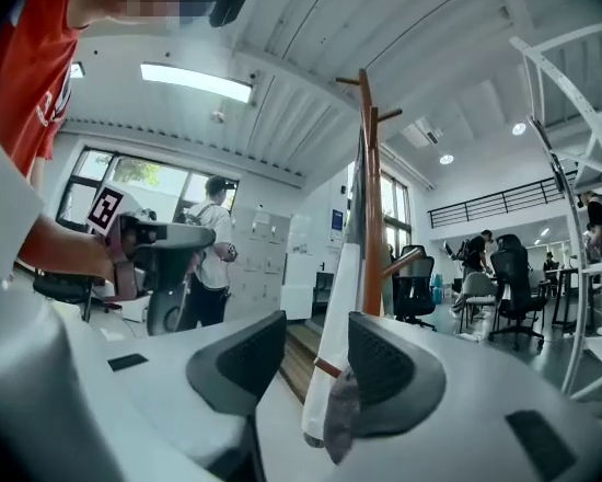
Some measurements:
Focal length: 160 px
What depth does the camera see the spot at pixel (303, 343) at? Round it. 1.9 m
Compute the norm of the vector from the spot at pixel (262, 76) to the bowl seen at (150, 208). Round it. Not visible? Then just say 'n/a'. n/a
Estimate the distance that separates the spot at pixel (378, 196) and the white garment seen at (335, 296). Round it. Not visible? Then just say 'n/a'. 0.2 m
